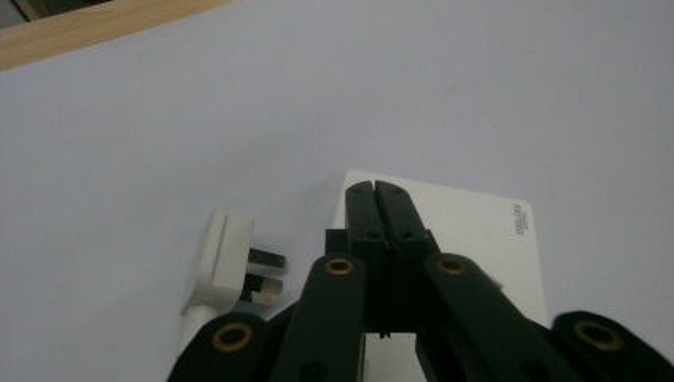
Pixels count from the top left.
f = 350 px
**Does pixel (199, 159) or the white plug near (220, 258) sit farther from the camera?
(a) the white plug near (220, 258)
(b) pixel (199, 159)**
b

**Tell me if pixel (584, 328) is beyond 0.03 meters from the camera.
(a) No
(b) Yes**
b

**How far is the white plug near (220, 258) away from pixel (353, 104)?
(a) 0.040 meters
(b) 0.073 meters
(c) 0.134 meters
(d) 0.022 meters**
c

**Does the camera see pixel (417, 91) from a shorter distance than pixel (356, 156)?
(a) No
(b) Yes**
a

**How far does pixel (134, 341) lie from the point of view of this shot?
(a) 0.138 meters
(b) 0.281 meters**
a

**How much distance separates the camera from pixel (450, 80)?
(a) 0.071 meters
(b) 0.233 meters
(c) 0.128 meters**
b

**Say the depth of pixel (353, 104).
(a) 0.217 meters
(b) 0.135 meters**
a

